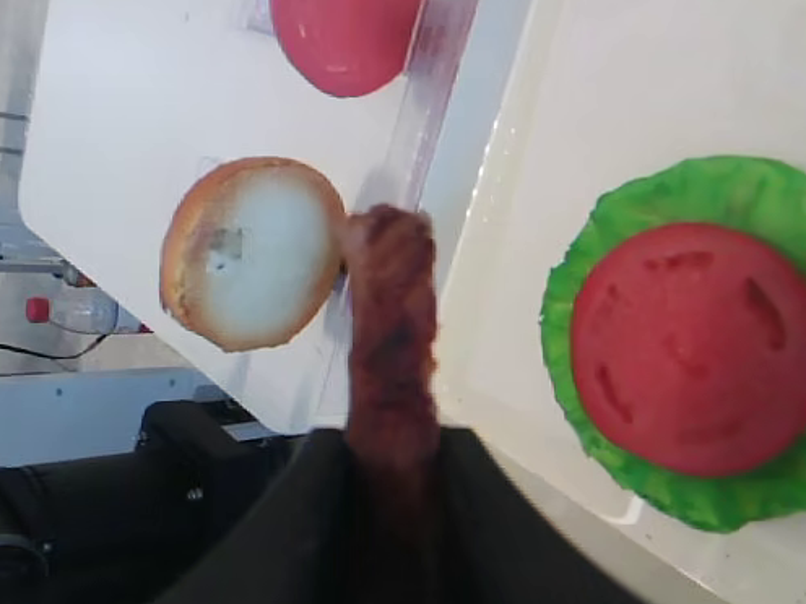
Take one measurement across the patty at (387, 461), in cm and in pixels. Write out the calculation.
True span ≈ 1.1 cm
Opposite edges: (353, 462), (433, 461)
Apparent span = √((433 − 353)² + (462 − 461)²) = 80 px
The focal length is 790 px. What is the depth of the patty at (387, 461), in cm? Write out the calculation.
Distance = focal length × true span ÷ apparent span = 790 × 1.1 ÷ 80 = 10.9 cm
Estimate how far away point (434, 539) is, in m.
0.11
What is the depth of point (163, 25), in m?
0.54
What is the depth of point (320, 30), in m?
0.32
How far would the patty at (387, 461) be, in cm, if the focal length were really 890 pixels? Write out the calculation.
Distance = focal length × true span ÷ apparent span = 890 × 1.1 ÷ 80 = 12.2 cm
